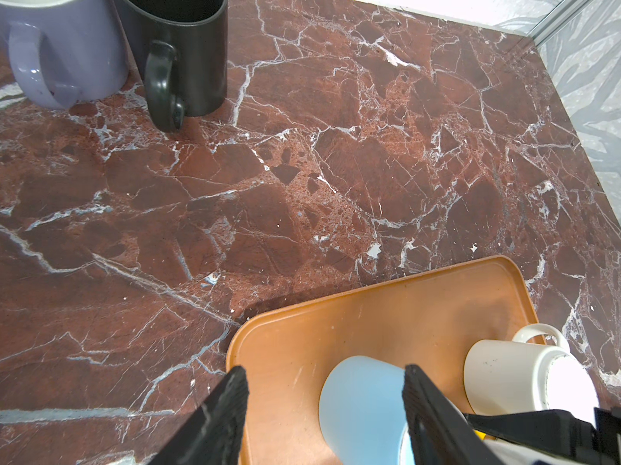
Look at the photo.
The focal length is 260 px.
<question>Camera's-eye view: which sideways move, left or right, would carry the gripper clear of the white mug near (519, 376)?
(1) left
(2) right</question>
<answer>1</answer>
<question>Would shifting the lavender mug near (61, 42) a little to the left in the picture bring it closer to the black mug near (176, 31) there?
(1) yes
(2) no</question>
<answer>2</answer>
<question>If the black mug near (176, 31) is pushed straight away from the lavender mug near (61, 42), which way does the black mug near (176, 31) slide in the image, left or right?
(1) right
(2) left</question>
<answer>1</answer>
